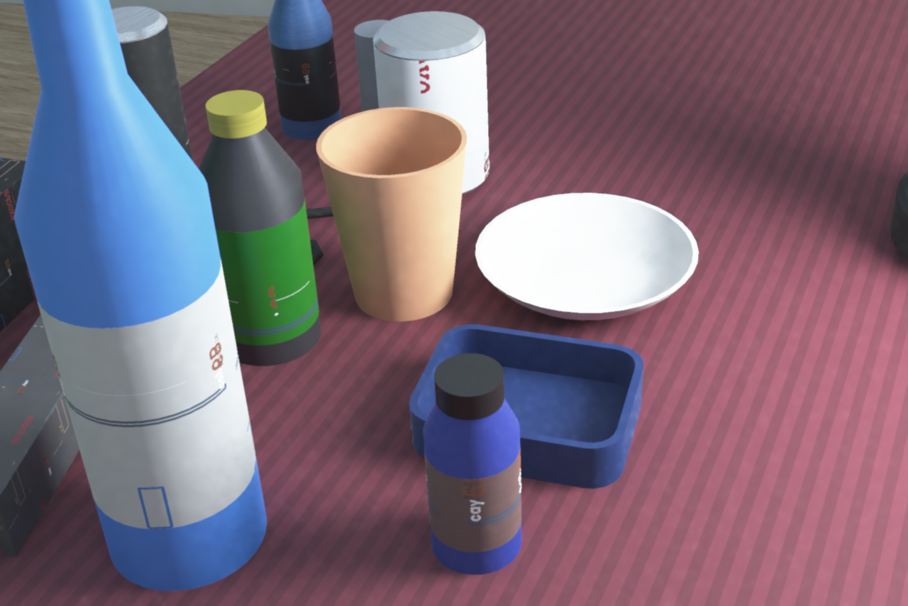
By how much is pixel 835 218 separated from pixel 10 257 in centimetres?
52.1

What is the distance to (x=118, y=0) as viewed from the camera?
372.2 cm

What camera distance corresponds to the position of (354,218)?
697 millimetres

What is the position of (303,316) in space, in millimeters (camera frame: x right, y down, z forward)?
(-85, 8, 704)

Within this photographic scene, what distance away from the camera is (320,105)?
924 millimetres

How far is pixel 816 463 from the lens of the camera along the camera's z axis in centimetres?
62.5

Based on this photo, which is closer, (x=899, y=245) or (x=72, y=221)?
(x=72, y=221)

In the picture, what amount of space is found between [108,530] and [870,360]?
0.414 meters

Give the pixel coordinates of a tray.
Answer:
(552, 400)

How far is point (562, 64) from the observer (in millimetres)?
1029

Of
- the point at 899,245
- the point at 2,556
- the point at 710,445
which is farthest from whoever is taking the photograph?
the point at 899,245

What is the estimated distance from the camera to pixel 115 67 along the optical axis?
459 mm

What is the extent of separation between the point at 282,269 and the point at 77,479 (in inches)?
6.02

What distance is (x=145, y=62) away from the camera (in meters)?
0.787

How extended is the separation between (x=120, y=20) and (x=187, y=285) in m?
0.362

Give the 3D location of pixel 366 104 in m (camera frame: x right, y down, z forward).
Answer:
(-0.063, -0.143, 0.899)

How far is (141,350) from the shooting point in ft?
1.624

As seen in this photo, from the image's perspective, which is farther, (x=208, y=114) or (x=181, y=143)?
(x=181, y=143)
